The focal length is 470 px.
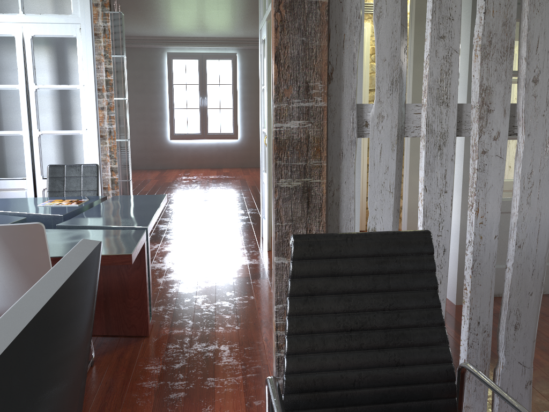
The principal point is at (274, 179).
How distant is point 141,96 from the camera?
10913 mm

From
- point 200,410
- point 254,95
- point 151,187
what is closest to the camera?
point 200,410

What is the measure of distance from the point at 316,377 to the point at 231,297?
2.29m

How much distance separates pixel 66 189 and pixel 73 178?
107 millimetres

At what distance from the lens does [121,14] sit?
14.6ft

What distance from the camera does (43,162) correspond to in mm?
4927

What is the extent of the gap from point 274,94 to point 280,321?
789 millimetres

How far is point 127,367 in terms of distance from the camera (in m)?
2.57

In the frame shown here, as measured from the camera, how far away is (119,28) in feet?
14.6

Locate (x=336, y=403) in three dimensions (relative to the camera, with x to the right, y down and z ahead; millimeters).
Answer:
(171, 619, 1310)

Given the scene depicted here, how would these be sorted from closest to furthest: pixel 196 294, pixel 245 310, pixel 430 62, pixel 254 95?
pixel 430 62
pixel 245 310
pixel 196 294
pixel 254 95

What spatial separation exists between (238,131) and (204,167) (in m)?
1.17

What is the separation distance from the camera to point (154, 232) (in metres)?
5.40

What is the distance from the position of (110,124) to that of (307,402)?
3878mm

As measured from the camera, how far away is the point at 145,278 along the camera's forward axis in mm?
2857

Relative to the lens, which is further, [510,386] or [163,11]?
[163,11]

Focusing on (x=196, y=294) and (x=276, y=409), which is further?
(x=196, y=294)

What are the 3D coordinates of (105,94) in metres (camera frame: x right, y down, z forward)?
(-1.62, -0.82, 4.55)

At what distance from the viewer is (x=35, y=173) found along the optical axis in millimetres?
4590

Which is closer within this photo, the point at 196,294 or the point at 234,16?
the point at 196,294

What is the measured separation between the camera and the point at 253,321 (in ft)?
10.3

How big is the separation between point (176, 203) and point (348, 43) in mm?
5778

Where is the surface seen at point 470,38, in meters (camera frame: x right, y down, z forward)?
(1.28, -0.92, 3.10)
